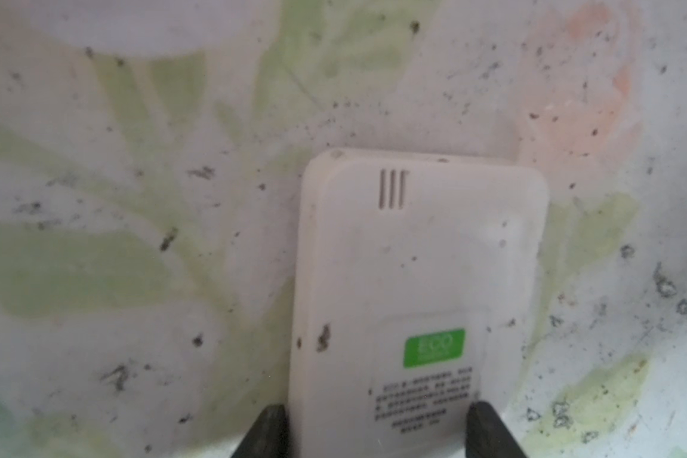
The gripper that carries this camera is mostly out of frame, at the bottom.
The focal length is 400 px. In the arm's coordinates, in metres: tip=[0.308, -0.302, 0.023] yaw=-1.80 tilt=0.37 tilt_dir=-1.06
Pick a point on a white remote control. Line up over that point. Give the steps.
White remote control: pixel (410, 277)
Spot straight below the gripper: (375, 433)
Gap right in the picture ≈ 0.007 m
Gap up in the picture ≈ 0.037 m
Picture right, in the arm's axes = (cos(yaw), sin(yaw)) = (cos(-1.80), sin(-1.80)) = (-0.227, -0.974)
Picture up, in the arm's axes = (-sin(yaw), cos(yaw)) = (0.974, -0.227)
Move = gap right × picture right + gap up × picture up = 0.007 × (-0.227, -0.974) + 0.037 × (0.974, -0.227) = (0.034, -0.015) m
New position = tip + move = (0.308, -0.302) + (0.034, -0.015) = (0.342, -0.317) m
Length of the move = √(0.034² + (-0.015)²) = 0.037 m
Lined up already (within 0.02 m)? 0.037 ≥ 0.02, so no
